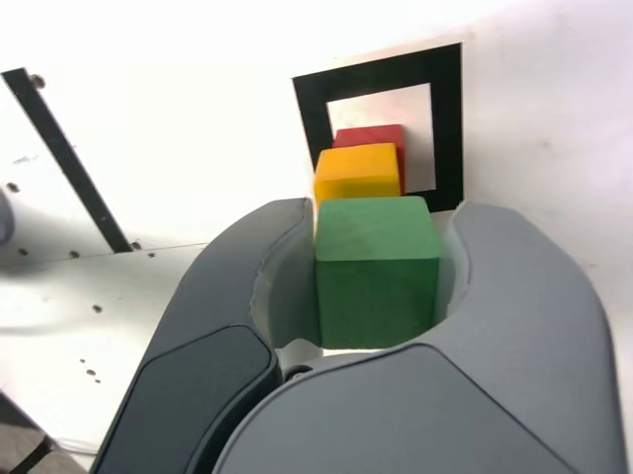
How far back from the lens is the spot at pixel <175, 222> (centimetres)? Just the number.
30.5

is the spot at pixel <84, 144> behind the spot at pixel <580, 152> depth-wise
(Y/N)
Y

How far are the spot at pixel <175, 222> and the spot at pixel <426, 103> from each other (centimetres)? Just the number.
20.4

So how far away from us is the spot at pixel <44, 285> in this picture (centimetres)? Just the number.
36.6

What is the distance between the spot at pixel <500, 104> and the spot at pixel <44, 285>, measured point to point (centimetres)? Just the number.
41.4

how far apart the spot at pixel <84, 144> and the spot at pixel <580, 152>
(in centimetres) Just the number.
33.2

